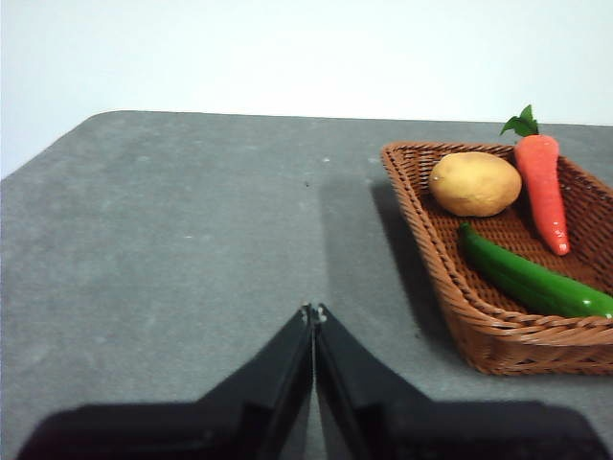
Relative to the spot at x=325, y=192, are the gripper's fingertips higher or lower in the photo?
Lower
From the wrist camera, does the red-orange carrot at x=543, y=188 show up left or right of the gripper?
Right
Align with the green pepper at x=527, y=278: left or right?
Right
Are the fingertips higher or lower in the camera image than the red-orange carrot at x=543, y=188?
Lower
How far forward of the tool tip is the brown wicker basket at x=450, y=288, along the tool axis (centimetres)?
About 11.4 cm
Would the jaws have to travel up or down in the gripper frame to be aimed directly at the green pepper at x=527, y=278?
Down
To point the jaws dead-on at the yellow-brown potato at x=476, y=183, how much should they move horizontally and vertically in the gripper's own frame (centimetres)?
Right: 14.4 cm, down: 2.5 cm
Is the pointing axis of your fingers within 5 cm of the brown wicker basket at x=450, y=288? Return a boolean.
False
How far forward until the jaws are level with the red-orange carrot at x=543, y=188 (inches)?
About 10.9 in
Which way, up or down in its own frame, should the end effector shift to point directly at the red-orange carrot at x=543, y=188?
Down
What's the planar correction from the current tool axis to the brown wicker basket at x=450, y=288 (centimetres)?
Right: 8.1 cm, down: 5.1 cm
